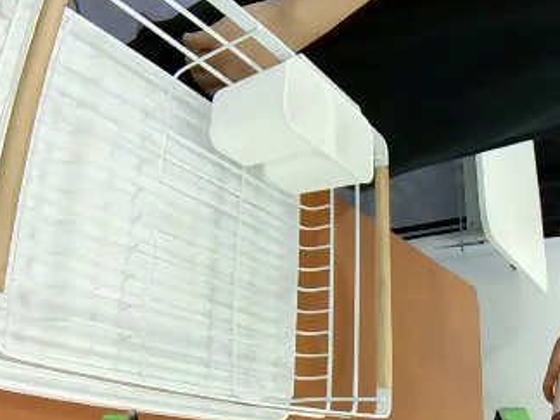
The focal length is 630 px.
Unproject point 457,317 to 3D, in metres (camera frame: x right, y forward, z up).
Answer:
(0.336, 1.144, -0.201)

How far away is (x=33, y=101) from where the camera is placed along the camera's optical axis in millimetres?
312

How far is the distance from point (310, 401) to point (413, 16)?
1.456 ft

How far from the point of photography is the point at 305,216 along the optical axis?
0.762 meters

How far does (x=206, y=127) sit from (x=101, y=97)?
0.465ft

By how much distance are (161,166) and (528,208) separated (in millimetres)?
1491

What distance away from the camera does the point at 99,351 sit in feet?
1.568

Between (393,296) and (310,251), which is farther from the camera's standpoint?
(393,296)

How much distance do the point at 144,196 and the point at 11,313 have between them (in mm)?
177

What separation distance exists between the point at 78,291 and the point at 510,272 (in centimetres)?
178.8

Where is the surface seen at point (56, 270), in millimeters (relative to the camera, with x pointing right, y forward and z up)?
(-173, 462, -45)

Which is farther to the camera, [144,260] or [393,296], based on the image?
[393,296]

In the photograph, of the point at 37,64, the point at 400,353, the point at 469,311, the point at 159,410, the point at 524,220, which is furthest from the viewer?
the point at 524,220

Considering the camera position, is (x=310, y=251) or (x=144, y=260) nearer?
(x=144, y=260)

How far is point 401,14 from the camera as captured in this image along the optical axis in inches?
25.98

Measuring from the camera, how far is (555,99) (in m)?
0.679

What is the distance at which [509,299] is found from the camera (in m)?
1.953

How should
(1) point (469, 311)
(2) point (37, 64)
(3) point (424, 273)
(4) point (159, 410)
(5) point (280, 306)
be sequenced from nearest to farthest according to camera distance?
(2) point (37, 64) → (4) point (159, 410) → (5) point (280, 306) → (3) point (424, 273) → (1) point (469, 311)

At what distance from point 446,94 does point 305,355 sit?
34.1 cm

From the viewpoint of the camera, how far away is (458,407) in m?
1.067

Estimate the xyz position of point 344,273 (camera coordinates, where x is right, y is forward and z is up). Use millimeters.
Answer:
(85, 816, -84)

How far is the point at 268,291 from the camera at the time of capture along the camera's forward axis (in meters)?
0.674

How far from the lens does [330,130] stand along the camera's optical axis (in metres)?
0.574
